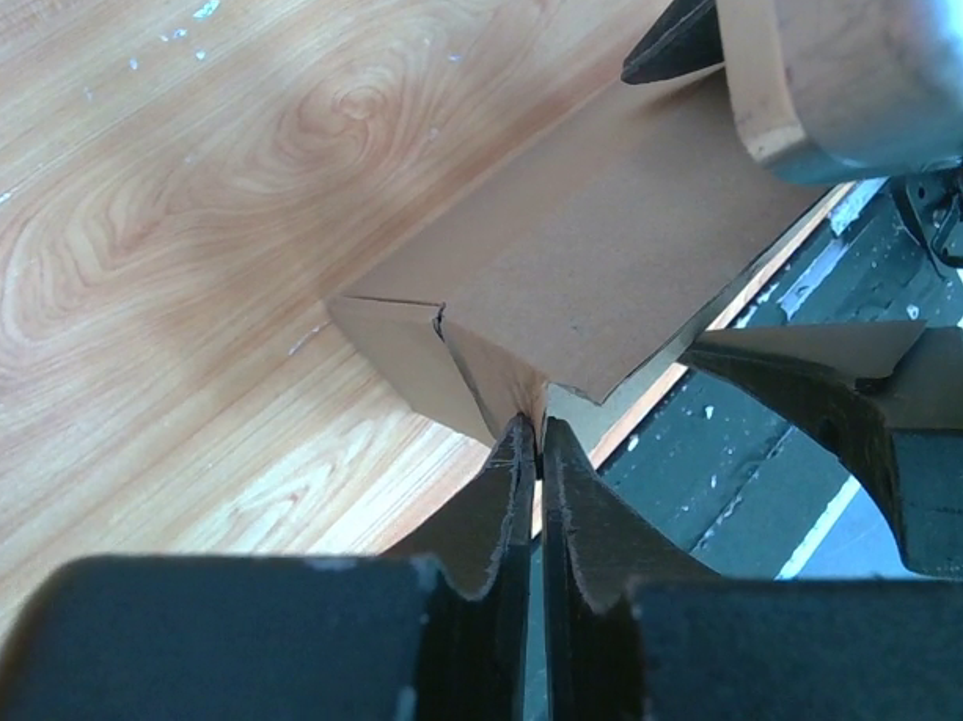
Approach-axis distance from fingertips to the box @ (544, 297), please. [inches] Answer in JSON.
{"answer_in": 0.6}
